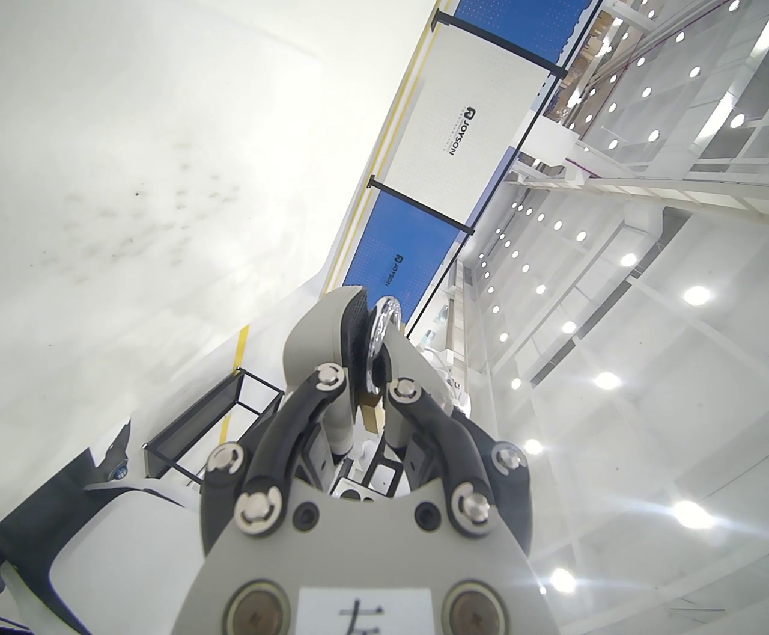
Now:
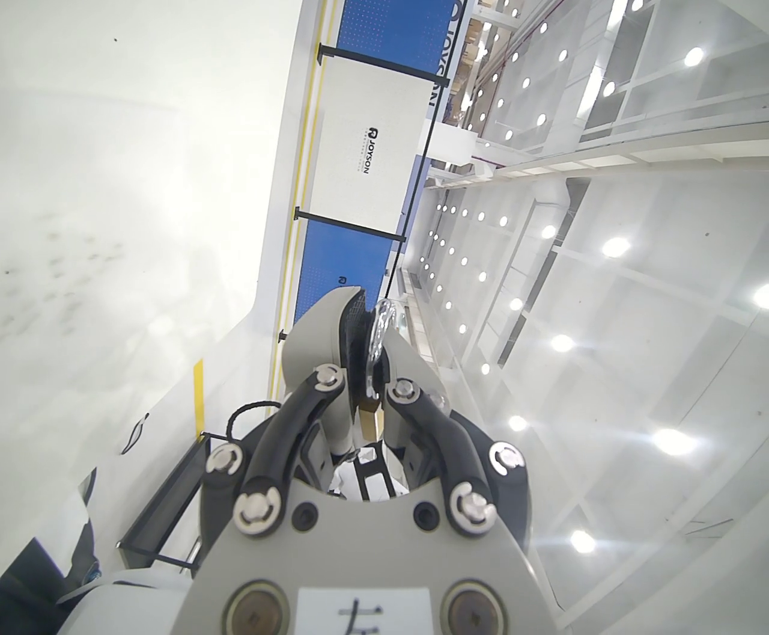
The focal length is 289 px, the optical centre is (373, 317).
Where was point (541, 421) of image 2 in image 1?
[558, 451]
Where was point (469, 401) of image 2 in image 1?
[489, 410]
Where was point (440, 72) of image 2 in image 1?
[559, 62]
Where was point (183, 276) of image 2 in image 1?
[277, 228]
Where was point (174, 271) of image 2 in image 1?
[271, 222]
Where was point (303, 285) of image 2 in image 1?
[359, 255]
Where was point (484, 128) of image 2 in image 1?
[587, 131]
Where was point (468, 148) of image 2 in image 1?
[565, 149]
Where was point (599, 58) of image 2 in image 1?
[734, 85]
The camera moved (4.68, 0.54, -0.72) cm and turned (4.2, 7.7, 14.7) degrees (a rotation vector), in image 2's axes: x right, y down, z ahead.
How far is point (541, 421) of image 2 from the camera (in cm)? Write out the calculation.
Same point in image 1: (558, 451)
Lens distortion: small
Corrected for the turn = (558, 451) rotated by (-4.2, -7.7, -14.7) degrees = (540, 421)
Parallax in x = 540 − 541 = -1 px, too small to triangulate
Depth by eye ≈ 482.9 cm
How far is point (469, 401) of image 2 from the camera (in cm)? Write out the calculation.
Same point in image 1: (489, 410)
Lens distortion: small
Corrected for the turn = (489, 410) rotated by (-4.2, -7.7, -14.7) degrees = (470, 401)
Parallax in x = 470 − 469 = 1 px, too small to triangulate
Depth by eye ≈ 631.0 cm
